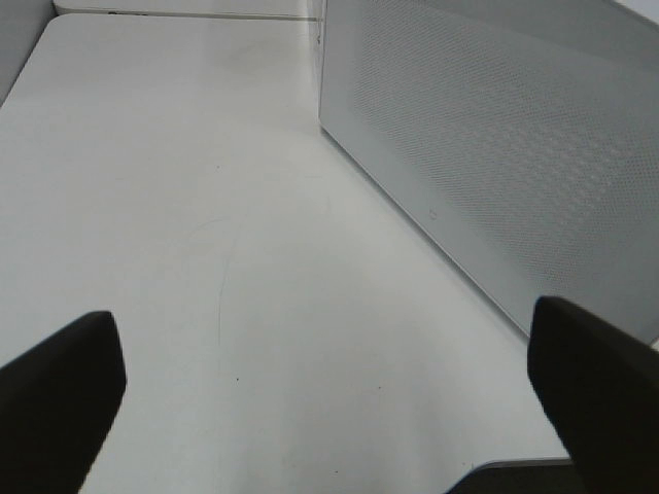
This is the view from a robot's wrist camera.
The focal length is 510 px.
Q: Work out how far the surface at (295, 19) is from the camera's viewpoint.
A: 28.4 inches
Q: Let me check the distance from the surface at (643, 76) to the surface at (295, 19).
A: 22.1 inches
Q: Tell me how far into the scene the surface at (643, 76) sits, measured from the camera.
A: 9.7 inches
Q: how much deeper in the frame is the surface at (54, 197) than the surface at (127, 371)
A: 4.3 inches
